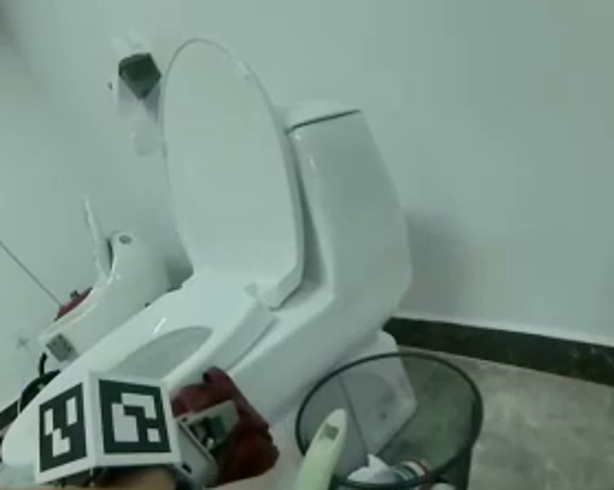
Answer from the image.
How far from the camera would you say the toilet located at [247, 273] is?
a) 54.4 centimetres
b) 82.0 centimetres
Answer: a) 54.4 centimetres
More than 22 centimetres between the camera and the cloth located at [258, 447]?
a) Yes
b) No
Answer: a) Yes
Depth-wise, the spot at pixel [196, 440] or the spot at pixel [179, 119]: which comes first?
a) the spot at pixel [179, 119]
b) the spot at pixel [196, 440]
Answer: b) the spot at pixel [196, 440]
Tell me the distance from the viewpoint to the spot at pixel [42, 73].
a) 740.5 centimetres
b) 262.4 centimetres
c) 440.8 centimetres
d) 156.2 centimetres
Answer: d) 156.2 centimetres
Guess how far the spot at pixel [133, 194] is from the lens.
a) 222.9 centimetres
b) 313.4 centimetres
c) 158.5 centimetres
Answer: c) 158.5 centimetres
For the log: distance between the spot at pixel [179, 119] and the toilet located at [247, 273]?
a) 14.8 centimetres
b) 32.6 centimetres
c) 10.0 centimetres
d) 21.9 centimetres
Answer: b) 32.6 centimetres
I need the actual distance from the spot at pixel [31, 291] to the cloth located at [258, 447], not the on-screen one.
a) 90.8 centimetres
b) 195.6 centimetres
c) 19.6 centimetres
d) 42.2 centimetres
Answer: b) 195.6 centimetres
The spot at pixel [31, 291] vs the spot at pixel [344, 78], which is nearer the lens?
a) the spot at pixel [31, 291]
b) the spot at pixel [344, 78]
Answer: b) the spot at pixel [344, 78]
